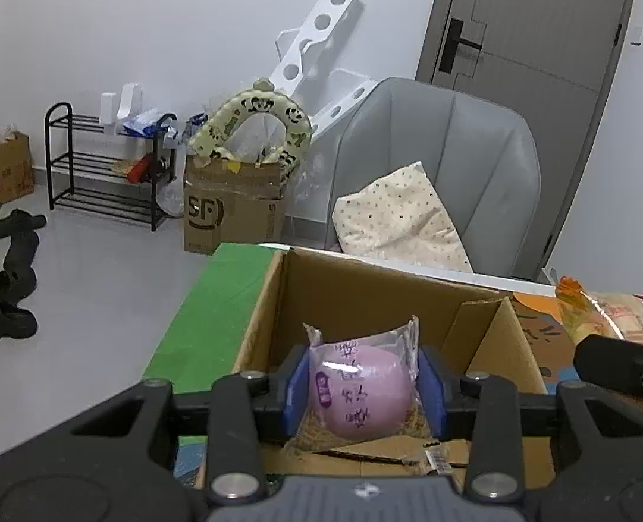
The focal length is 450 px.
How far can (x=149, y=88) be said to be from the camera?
5.916 feet

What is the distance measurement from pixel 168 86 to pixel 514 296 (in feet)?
5.89

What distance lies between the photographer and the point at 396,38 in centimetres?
164.1

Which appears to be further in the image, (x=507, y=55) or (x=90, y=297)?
(x=507, y=55)

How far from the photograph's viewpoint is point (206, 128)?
1.51 metres

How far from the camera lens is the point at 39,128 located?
1.92 meters

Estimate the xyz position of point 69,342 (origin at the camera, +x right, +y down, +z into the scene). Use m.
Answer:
(-0.825, 0.265, 1.259)

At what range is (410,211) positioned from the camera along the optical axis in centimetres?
96.3

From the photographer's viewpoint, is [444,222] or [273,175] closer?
[444,222]

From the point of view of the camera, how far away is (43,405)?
103.3 centimetres

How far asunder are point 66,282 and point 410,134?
52.93 inches

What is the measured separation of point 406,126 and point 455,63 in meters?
0.92

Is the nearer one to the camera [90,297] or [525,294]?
[525,294]

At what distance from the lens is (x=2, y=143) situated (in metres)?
1.75

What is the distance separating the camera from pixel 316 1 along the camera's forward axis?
5.191ft

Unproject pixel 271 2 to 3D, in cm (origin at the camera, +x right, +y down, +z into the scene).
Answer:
(-22.9, -105.8, 160.2)

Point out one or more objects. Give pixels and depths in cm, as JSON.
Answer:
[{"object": "open cardboard box", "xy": [394, 306], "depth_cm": 29.4}, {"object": "wrapped purple bun", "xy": [361, 392], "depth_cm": 13.4}]

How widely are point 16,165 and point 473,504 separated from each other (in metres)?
2.50
